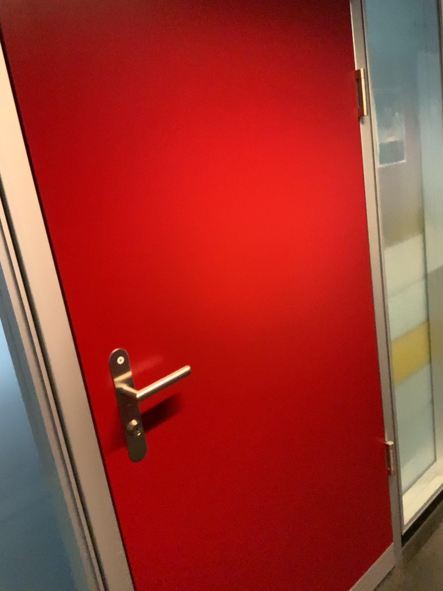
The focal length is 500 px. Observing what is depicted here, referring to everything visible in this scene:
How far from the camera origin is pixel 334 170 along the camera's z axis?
4.39 ft

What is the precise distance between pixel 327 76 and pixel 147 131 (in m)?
0.60

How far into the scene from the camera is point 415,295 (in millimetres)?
1869

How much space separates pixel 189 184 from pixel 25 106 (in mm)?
346

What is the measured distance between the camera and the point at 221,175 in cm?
107

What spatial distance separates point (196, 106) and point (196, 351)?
51 cm

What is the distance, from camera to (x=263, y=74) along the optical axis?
3.68 feet

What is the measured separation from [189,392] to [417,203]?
4.12 ft

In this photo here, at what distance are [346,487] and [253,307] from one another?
720mm

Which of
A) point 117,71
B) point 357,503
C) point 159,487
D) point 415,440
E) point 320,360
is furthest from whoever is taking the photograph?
point 415,440

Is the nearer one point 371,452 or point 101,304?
point 101,304

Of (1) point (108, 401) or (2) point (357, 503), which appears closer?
(1) point (108, 401)

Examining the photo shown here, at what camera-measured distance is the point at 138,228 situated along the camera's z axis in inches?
37.1

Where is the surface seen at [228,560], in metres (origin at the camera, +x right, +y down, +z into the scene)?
(0.02, 0.65, 1.19)

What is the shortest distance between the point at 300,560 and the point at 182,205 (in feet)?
3.42

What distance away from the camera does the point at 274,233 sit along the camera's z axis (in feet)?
3.92

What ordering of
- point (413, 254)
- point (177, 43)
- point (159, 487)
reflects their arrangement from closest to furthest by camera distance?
1. point (177, 43)
2. point (159, 487)
3. point (413, 254)

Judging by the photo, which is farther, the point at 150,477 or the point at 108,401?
the point at 150,477

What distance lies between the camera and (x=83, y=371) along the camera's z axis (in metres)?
0.89

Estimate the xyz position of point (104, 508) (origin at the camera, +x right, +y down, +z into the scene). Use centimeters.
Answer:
(-22, 41, 94)

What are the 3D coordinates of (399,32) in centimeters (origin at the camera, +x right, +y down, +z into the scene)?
(61, -87, 169)

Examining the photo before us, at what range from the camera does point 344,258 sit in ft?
4.61

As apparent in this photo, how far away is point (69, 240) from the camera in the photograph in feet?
2.79
